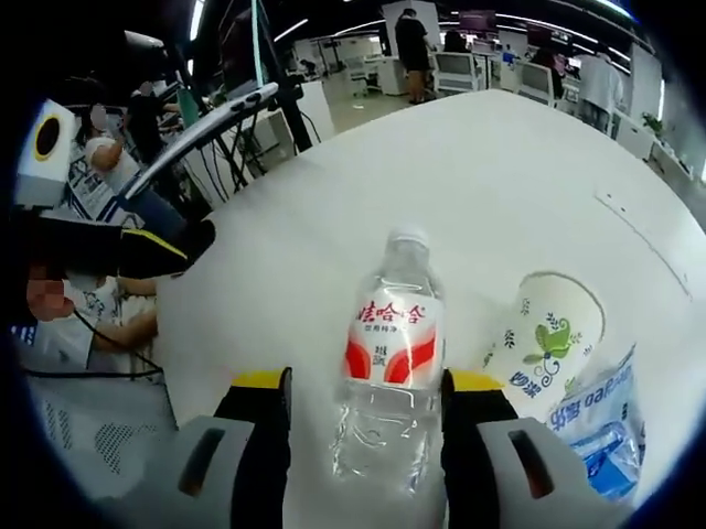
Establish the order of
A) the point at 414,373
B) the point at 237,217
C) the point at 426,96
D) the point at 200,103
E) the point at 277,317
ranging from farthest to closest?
1. the point at 426,96
2. the point at 200,103
3. the point at 237,217
4. the point at 277,317
5. the point at 414,373

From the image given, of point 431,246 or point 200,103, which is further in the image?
point 200,103

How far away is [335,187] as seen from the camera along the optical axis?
28.8cm

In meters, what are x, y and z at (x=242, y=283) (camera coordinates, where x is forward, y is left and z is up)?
(0.219, 0.127, -0.017)

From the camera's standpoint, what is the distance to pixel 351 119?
8.565ft

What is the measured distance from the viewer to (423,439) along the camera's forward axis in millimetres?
114

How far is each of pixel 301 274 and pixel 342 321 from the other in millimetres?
64

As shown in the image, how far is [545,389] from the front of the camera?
0.072 metres

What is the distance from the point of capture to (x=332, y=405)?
13.8 cm

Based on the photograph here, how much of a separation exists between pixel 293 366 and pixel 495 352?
0.138 metres

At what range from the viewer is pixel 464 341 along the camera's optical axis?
0.485 feet

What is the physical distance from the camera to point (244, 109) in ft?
0.734

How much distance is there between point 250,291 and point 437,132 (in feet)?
1.274

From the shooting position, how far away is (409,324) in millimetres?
108

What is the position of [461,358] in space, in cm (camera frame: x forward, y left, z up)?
(14.1, -6.7, -6.3)

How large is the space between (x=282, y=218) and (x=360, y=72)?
15.432 feet

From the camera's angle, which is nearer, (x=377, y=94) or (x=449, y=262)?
(x=449, y=262)
